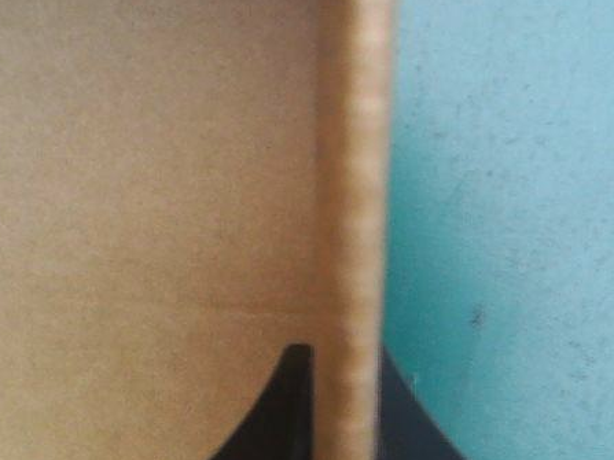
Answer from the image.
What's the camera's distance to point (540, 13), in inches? The depth is 10.7in.
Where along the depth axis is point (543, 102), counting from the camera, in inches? Its depth is about 10.7in.
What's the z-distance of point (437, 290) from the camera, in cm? Point (437, 290) sits about 28.0cm away.
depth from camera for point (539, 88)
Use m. Somewhere near 0.272m.
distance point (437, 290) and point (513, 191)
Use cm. The distance is about 5.1cm.
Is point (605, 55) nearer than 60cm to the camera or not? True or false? True
